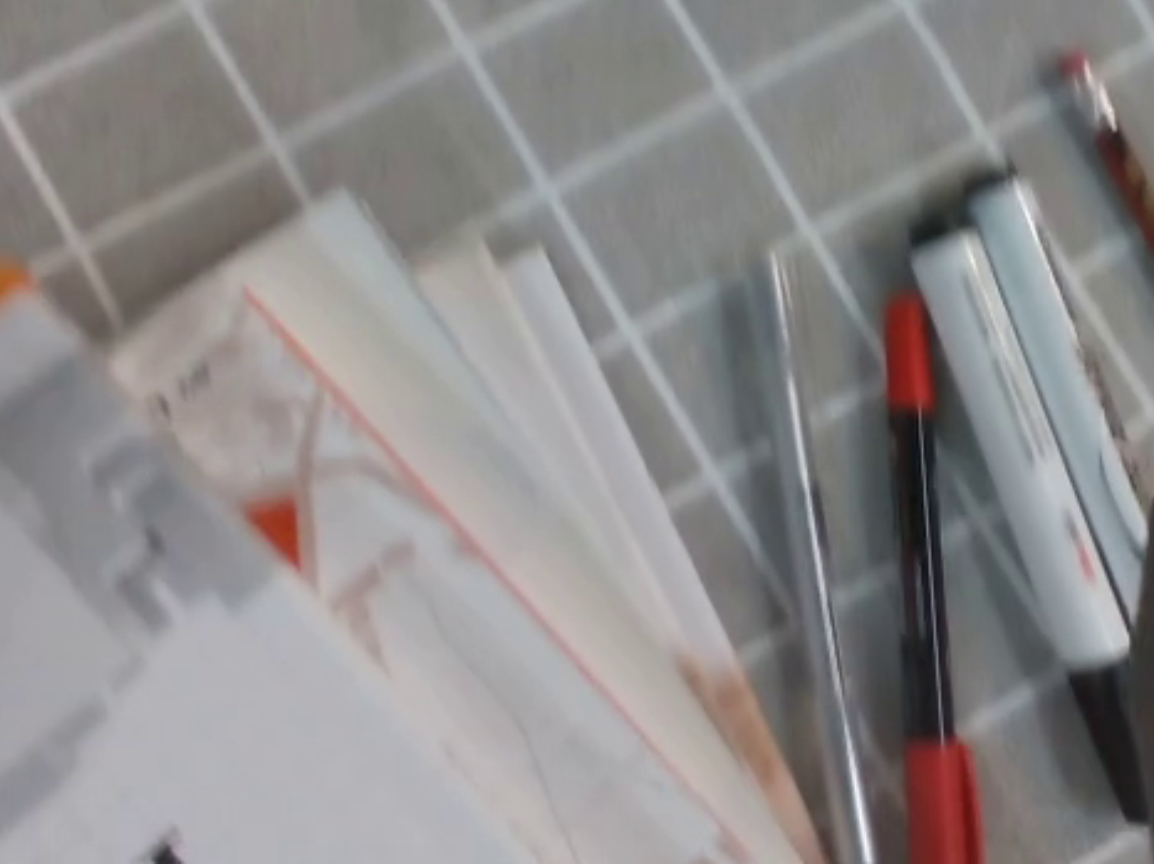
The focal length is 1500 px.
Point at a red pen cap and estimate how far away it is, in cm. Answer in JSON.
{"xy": [907, 355], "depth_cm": 33.7}
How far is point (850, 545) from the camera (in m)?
0.339
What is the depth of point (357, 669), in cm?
28.1
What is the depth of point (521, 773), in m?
0.289
